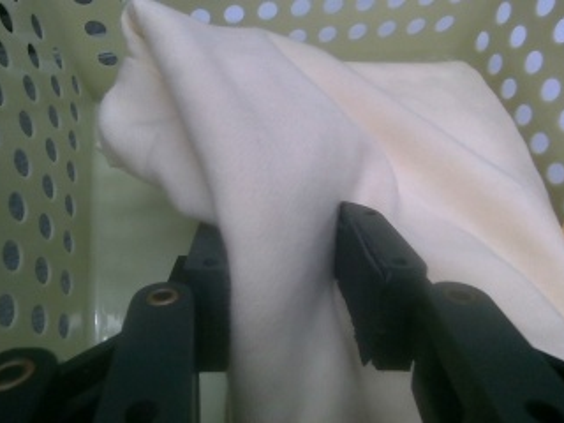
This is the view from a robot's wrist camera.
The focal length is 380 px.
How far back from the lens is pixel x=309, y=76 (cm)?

Maybe 14.9 centimeters.

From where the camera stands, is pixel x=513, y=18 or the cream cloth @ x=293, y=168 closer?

The cream cloth @ x=293, y=168 is the nearer one.

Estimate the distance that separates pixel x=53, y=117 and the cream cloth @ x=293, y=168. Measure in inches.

Around 3.9 inches.

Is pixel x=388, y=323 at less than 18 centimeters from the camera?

Yep

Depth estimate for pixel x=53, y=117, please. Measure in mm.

I'd say 135 millimeters.

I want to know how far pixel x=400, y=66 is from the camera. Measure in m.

Its depth is about 0.184 meters.

